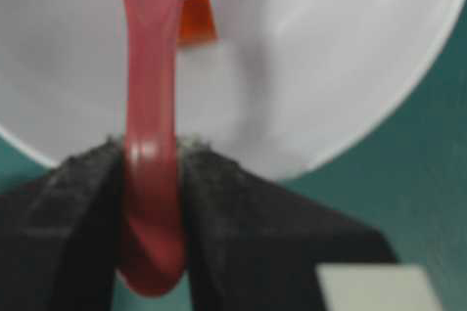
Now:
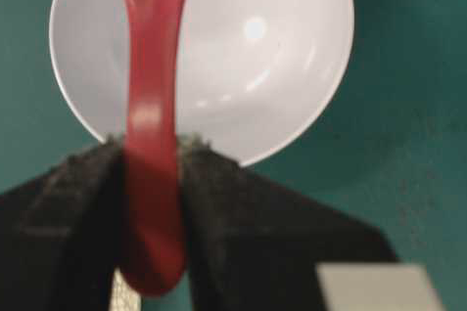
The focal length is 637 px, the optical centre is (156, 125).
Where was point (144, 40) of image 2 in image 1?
moved
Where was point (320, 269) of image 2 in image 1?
on the gripper
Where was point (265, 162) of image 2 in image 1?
hidden
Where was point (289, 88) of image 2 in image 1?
[333, 22]
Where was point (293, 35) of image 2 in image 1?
out of view
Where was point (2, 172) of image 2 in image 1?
out of view
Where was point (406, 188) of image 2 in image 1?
out of view
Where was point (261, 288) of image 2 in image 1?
on the gripper
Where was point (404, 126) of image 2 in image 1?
out of view
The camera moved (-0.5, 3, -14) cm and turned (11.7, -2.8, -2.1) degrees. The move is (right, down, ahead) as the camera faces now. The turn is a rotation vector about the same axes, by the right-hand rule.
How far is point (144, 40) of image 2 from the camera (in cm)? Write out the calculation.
In image 1: it moved, so can't triangulate
Depth ≈ 16.1 cm
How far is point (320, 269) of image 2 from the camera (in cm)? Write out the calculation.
In image 1: it moves with the camera, so can't triangulate
Depth ≈ 7.9 cm
